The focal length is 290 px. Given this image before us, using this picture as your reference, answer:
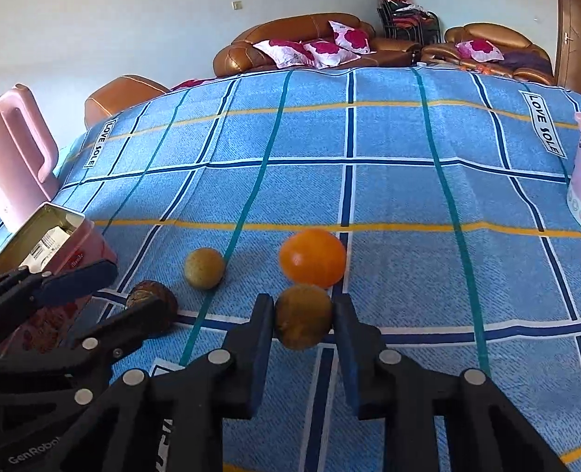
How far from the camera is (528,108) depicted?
0.22 metres

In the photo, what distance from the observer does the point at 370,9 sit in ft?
9.39

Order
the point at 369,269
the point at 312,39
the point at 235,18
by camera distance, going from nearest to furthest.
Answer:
1. the point at 369,269
2. the point at 235,18
3. the point at 312,39

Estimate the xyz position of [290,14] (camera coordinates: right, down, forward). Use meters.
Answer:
(-0.027, -2.321, 2.329)

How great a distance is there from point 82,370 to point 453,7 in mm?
4350

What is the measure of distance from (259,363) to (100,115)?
1368mm

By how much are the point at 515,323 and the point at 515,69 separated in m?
3.22

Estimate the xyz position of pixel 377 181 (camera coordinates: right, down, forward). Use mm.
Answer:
(69, -44, 218)

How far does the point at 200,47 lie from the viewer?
6.588 feet

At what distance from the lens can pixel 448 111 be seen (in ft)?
0.78

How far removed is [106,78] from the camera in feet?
5.33

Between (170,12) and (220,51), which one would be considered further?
(220,51)

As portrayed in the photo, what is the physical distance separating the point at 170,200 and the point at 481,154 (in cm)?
30.0

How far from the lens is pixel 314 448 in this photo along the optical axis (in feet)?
0.33

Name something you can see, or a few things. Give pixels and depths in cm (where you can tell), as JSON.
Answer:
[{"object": "blue plaid tablecloth", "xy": [391, 187], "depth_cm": 21.0}, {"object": "large orange fruit", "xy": [313, 257], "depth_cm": 15.1}, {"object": "brownish round fruit", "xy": [303, 316], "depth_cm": 10.8}, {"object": "pink jug", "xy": [9, 155]}]

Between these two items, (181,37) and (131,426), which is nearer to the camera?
(131,426)

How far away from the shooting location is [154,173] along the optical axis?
0.965ft

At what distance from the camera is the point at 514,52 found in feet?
6.00
